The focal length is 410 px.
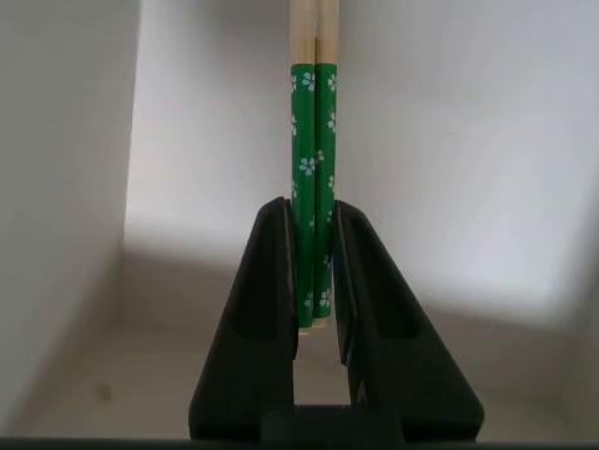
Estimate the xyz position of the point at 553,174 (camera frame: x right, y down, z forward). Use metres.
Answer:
(0.156, -0.031, 0.260)

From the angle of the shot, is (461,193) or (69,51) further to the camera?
(461,193)

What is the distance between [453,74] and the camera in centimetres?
24.1

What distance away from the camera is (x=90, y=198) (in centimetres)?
22.6

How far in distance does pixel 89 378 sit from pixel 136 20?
212mm

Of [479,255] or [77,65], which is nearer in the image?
[77,65]

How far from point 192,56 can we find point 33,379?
0.652ft

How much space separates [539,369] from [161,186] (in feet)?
0.93

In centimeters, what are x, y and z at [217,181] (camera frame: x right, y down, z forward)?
(-5.4, -2.8, 26.7)

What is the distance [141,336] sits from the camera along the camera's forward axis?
0.918 feet

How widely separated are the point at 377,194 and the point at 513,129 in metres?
0.09

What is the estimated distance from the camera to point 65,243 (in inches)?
8.30

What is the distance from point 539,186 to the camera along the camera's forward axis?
0.26 m

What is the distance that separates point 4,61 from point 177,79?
113 mm

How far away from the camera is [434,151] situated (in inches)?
10.12

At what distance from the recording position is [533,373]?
0.943 feet

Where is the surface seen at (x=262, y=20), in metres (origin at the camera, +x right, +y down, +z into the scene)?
(-0.021, -0.117, 0.234)

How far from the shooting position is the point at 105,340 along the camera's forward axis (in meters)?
0.27

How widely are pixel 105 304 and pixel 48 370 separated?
61 mm

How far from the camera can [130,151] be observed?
26.2 cm

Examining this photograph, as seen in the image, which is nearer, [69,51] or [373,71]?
[69,51]
